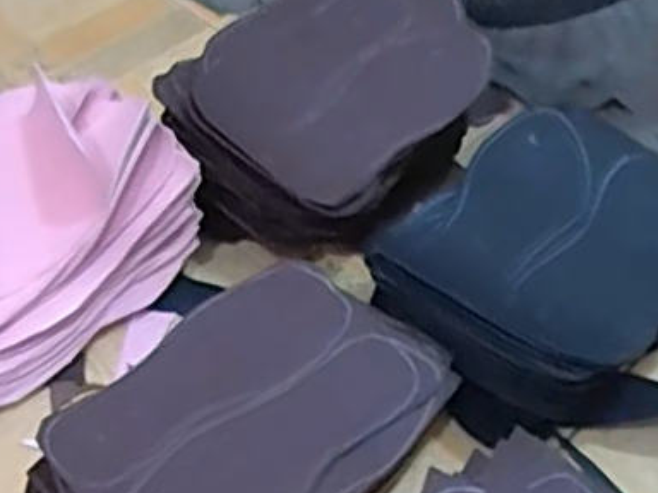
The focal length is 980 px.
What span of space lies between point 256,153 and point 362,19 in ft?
0.594

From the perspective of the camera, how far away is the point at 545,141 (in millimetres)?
817

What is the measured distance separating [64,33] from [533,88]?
489 mm

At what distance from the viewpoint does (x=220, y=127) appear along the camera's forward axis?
786 mm

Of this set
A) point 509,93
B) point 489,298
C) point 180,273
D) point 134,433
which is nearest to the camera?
point 134,433

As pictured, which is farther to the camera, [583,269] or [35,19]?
[35,19]

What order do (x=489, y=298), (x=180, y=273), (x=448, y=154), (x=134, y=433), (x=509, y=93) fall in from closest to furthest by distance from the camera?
(x=134, y=433), (x=489, y=298), (x=180, y=273), (x=448, y=154), (x=509, y=93)

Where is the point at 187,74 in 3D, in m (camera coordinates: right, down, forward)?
(-0.120, -0.146, 0.826)

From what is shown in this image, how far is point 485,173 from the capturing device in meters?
0.801

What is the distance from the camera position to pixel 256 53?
845 mm

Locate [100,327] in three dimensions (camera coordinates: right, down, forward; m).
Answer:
(-0.176, 0.063, 0.754)

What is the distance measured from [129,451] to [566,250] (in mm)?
358

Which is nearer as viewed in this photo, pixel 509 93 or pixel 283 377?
pixel 283 377

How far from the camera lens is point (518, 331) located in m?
0.696

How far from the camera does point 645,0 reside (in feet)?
3.484

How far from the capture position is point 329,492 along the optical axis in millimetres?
640

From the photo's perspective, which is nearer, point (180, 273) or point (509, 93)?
point (180, 273)

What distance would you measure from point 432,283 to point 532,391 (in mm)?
104

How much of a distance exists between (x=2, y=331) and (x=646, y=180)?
1.682 ft

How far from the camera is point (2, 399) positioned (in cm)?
71.2

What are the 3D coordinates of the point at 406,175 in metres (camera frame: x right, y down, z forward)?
(0.068, -0.062, 0.858)

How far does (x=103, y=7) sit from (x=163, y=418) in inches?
21.58

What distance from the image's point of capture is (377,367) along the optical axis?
2.279 ft
